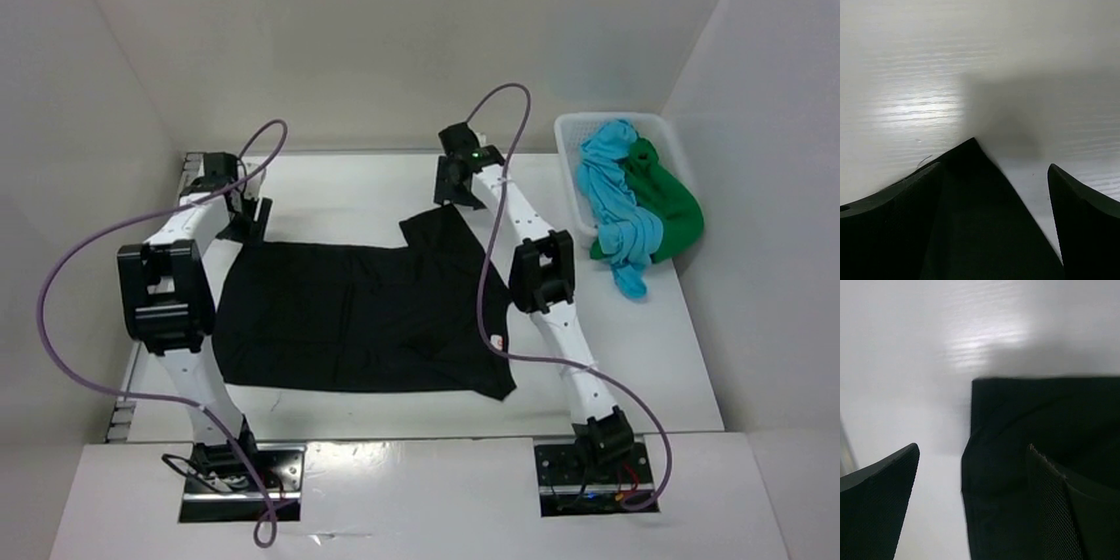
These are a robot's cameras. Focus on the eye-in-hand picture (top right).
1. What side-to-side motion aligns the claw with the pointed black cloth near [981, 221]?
left 1.2 cm
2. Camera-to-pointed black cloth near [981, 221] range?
about 18.1 cm
